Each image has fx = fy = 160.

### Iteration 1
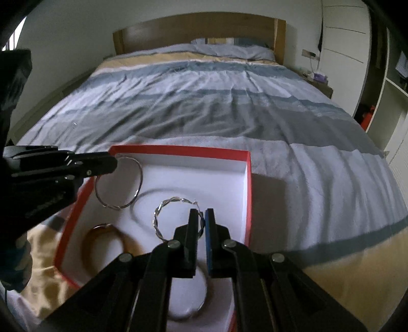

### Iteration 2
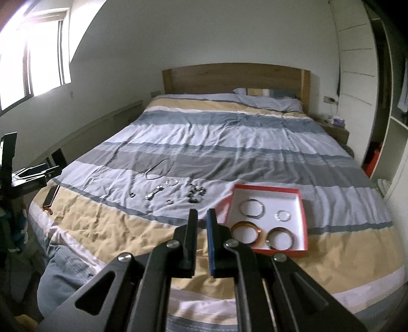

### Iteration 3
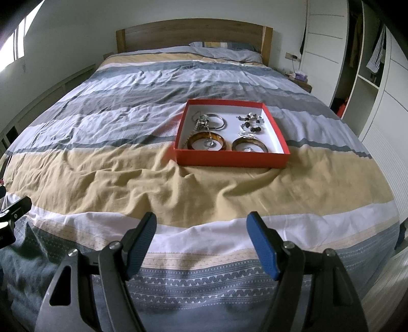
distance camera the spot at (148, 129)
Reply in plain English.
I'd estimate 13.2 in.

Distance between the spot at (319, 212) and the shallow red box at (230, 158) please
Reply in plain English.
Just about 7.1 in.

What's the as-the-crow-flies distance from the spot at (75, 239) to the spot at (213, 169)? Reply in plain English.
That's roughly 9.5 in.

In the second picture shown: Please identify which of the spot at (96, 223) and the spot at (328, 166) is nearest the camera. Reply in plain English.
The spot at (96, 223), I think.

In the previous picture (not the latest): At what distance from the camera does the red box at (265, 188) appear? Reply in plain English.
It's roughly 17.1 in from the lens.

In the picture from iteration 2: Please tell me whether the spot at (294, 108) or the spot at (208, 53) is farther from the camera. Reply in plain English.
The spot at (208, 53), I'd say.

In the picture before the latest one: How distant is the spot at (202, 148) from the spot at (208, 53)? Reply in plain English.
It comes to 59.3 in.

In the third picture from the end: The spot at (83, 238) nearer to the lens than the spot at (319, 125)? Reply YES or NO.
YES

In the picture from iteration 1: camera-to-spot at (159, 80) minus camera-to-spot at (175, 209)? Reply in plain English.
Approximately 15.0 in.

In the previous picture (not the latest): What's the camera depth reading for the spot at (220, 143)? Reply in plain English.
I'd estimate 30.3 in.

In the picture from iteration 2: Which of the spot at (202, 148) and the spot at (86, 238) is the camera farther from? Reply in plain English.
The spot at (202, 148) is more distant.

